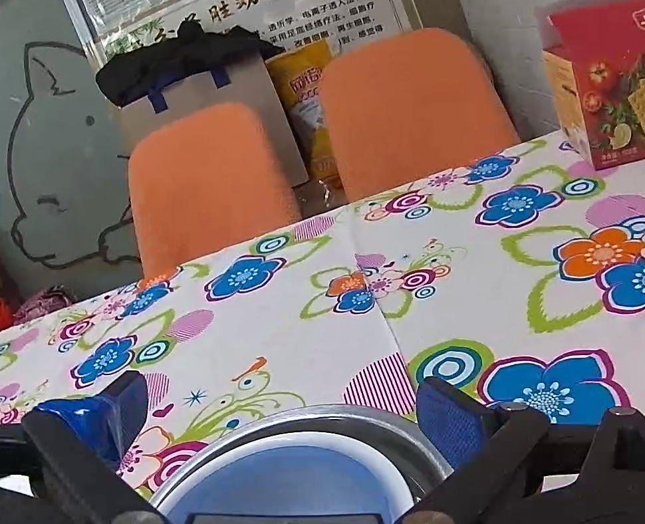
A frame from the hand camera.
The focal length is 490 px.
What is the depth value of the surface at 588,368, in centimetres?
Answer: 23.1
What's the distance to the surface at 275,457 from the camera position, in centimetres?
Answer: 20.0
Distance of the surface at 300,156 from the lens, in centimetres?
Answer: 123.7
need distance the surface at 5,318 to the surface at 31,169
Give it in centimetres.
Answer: 51.4
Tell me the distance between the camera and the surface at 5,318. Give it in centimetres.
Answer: 137.7
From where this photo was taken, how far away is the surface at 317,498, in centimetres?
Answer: 19.8
